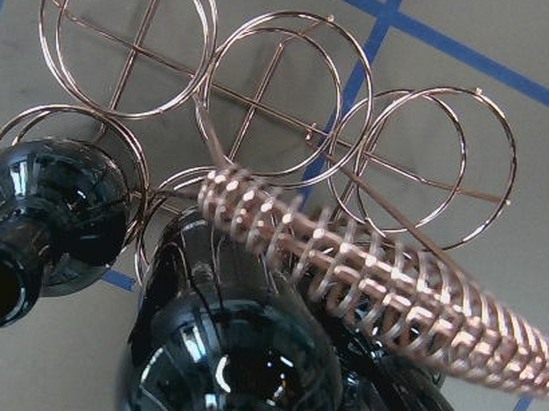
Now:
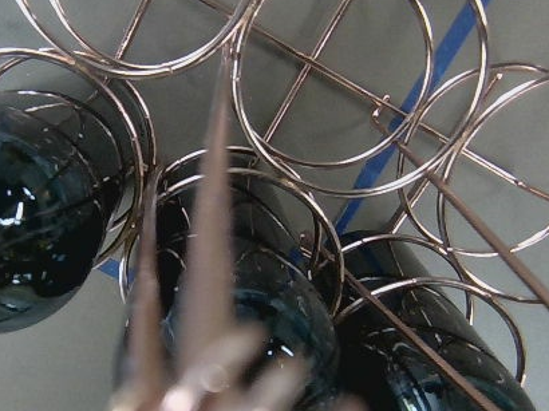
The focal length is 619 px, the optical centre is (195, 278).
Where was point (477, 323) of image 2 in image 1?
hidden
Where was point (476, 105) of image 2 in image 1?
[368, 118]
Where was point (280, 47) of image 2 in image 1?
[232, 95]
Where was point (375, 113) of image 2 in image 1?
[307, 137]
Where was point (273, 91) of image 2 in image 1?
[228, 127]
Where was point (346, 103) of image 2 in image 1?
[283, 132]
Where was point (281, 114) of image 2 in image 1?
[238, 142]
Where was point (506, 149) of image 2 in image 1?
[406, 157]
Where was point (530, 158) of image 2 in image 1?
[424, 163]
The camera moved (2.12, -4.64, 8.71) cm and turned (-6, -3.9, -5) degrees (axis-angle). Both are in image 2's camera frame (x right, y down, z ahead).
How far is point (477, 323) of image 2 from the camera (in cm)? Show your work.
Same point in image 1: hidden, so can't triangulate
Estimated depth ~ 36.2 cm
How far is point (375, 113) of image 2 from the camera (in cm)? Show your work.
Same point in image 1: (307, 137)
Lens distortion: small
Without the rotation = (307, 137) rotated by (6, 3.9, 5) degrees = (371, 77)
Disparity in y = 77 - 113 = -36 px
Pixels from centre = 77 - 278 = -201 px
Depth = (focal length * move down - pixels from centre * move ahead) / disparity = (619 * (-4.64) - (-201) * 8.71) / (-36) = (-2872.16 - (-1750.71)) / (-36) = -1121.45 / (-36) = 31.2 cm
